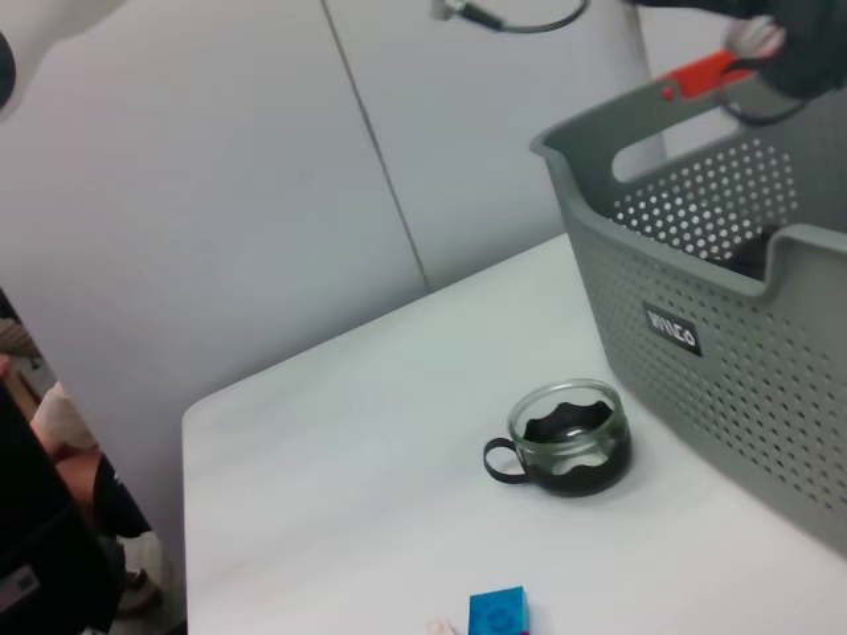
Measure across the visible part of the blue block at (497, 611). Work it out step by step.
Physical size ≈ 3.3 cm
Edge pixels: (470, 611), (527, 611)
Size in pixels = 527 − 470 = 57 px
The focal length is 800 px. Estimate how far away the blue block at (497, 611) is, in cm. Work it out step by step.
Distance from the camera = focal length × physical size ÷ size in pixels = 800 × 3.3 ÷ 57 = 46.3 cm
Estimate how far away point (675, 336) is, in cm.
45.5
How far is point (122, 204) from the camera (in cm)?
76.8
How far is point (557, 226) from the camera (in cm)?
92.5
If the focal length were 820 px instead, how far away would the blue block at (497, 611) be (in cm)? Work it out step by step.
Distance from the camera = focal length × physical size ÷ size in pixels = 820 × 3.3 ÷ 57 = 47.5 cm
